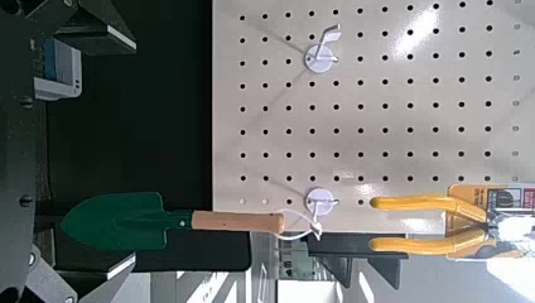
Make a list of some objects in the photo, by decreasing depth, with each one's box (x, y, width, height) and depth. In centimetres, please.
- white hook: [304, 24, 38, 49], 33.0 cm
- white pegboard: [213, 0, 322, 234], 32.9 cm
- green garden trowel: [61, 192, 223, 58], 26.5 cm
- yellow handled pliers: [370, 194, 117, 61], 23.5 cm

